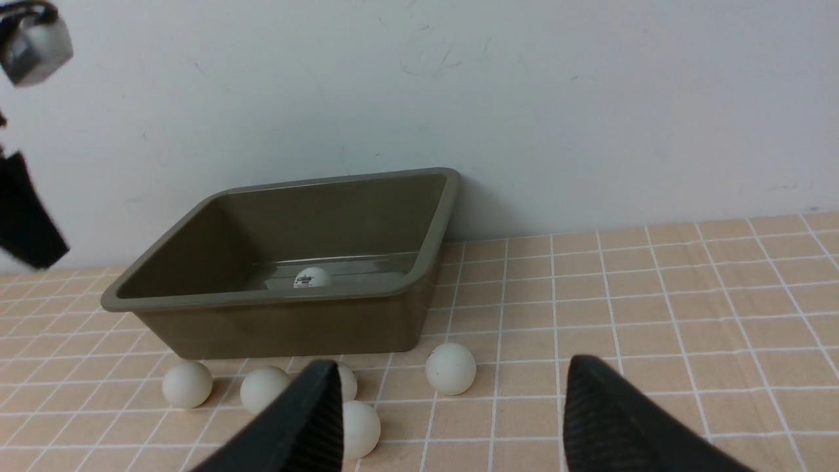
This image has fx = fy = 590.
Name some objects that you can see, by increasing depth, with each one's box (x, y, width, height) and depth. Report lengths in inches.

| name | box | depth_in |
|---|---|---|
| white ball | [343, 401, 38, 59] | 16.4 |
| white ball | [425, 343, 52, 52] | 17.7 |
| white ball | [162, 361, 50, 48] | 19.8 |
| white ball | [294, 267, 38, 21] | 23.5 |
| brown bin | [101, 168, 358, 191] | 26.6 |

